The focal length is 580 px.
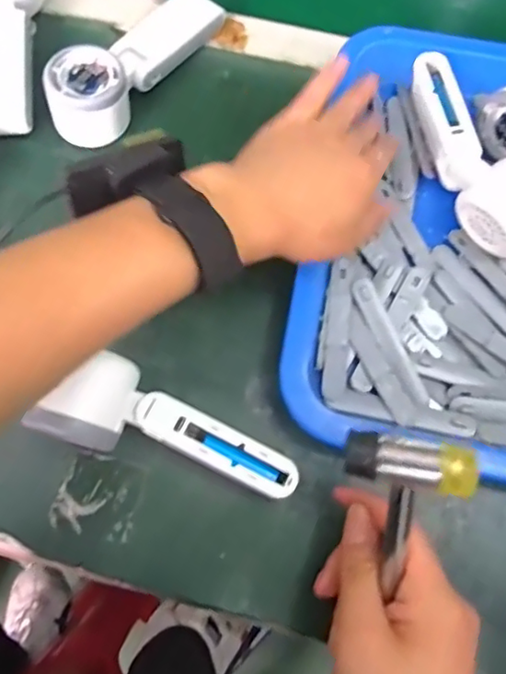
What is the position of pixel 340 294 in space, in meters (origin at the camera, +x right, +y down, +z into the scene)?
(0.060, -0.031, 0.401)

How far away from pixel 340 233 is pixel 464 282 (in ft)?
0.397

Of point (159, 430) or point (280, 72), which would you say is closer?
point (159, 430)

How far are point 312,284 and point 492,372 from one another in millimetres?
134

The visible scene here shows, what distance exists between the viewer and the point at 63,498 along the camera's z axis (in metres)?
0.381

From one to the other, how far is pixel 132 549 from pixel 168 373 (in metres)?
0.110

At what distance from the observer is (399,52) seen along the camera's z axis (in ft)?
1.452

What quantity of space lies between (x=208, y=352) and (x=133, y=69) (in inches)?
8.95

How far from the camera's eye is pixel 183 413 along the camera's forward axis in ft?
1.155

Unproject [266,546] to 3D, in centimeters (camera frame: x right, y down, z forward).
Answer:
(0.8, 12.6, 37.8)

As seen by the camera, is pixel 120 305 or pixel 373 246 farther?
pixel 373 246

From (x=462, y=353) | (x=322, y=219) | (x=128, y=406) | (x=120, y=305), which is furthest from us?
(x=462, y=353)

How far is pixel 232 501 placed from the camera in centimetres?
38.6

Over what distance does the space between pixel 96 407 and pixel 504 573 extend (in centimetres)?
27.1

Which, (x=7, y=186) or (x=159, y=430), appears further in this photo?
(x=7, y=186)

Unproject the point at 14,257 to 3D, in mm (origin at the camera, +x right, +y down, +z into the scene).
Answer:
(-105, -36, 250)

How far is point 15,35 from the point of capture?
0.437 meters

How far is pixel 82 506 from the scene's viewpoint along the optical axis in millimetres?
379

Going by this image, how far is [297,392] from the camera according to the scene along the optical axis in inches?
14.52

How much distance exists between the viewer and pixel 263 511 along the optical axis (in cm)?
38.3

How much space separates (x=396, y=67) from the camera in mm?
449

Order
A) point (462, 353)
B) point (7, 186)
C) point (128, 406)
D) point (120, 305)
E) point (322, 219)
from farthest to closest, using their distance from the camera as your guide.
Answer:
point (7, 186), point (462, 353), point (128, 406), point (322, 219), point (120, 305)

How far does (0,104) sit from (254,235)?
0.272 metres
